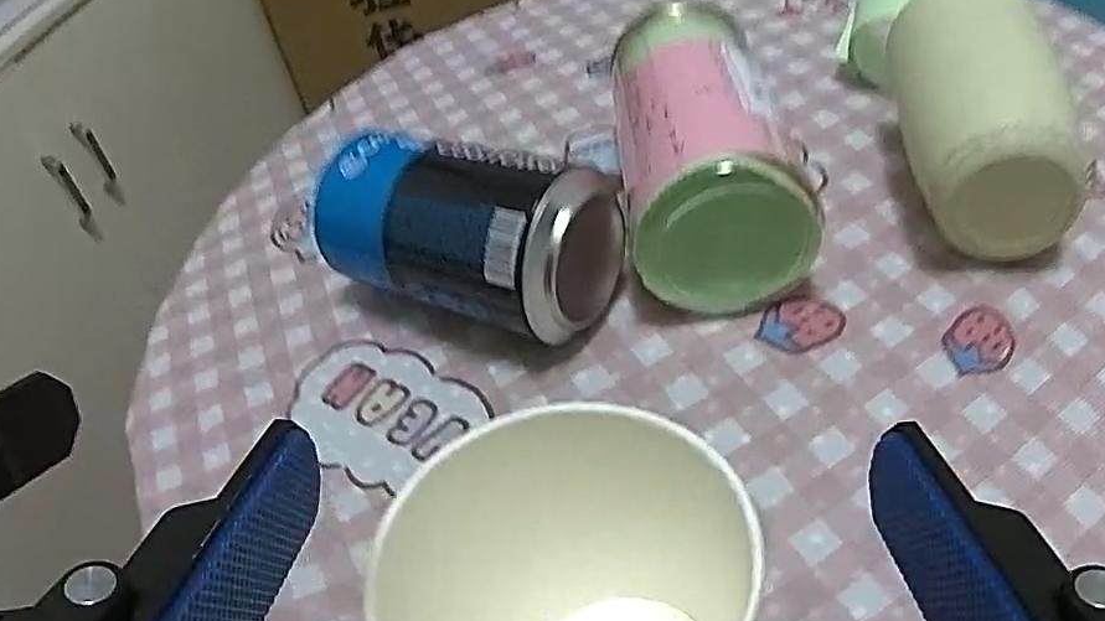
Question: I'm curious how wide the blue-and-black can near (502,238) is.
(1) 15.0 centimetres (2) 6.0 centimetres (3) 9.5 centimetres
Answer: 2

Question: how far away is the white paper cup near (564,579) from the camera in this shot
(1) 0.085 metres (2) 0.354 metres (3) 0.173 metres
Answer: 3

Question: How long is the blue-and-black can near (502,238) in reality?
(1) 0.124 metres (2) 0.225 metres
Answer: 1

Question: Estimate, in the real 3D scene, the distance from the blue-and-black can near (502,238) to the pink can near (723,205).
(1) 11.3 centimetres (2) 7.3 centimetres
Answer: 2

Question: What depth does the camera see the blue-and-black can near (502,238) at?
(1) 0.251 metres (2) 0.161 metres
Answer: 1

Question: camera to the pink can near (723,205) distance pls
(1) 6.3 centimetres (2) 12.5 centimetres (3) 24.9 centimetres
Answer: 3

